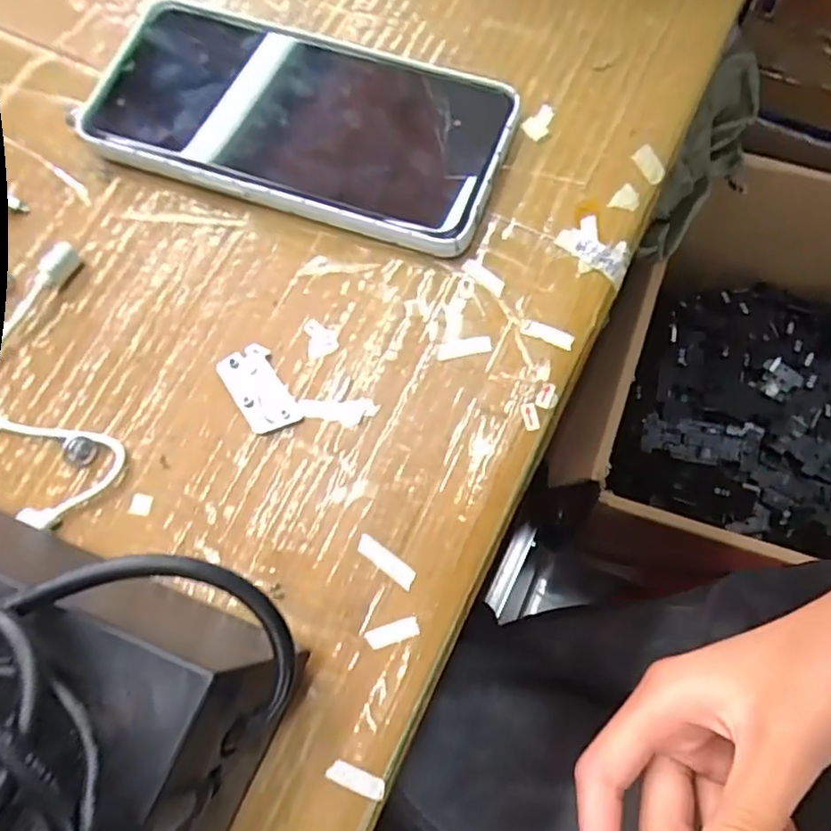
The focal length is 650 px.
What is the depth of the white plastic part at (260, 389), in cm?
23.4
